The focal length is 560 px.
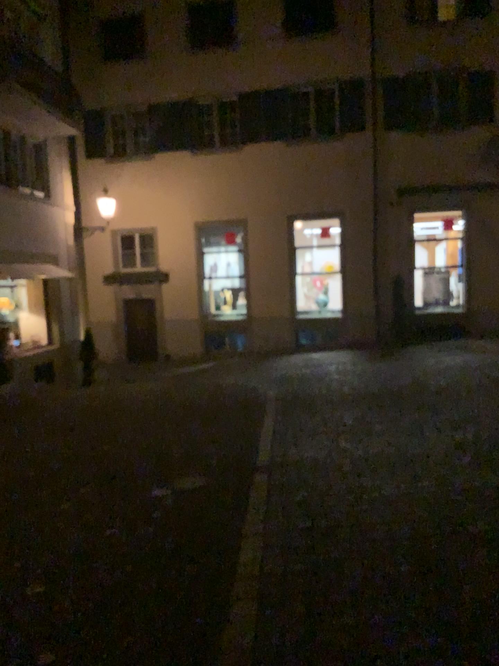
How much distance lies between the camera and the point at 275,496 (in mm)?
4641

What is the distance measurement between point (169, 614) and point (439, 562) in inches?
62.7

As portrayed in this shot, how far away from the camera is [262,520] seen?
416cm

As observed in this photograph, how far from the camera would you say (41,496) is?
4.73 metres

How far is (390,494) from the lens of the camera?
14.7 ft

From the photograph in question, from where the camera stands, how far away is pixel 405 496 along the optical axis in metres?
4.39

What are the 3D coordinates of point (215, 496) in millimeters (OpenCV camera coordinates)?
(-276, 1446, 4754)

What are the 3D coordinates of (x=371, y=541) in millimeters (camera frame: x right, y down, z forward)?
(807, 1408, 3680)

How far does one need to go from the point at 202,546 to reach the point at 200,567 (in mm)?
298

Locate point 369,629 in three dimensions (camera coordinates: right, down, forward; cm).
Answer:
(57, 143, 266)

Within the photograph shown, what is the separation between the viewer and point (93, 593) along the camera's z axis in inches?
124

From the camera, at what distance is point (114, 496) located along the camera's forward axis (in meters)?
4.77

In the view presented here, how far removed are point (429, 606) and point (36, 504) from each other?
3.13 metres

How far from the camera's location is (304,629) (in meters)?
2.70

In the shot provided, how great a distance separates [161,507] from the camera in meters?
4.53
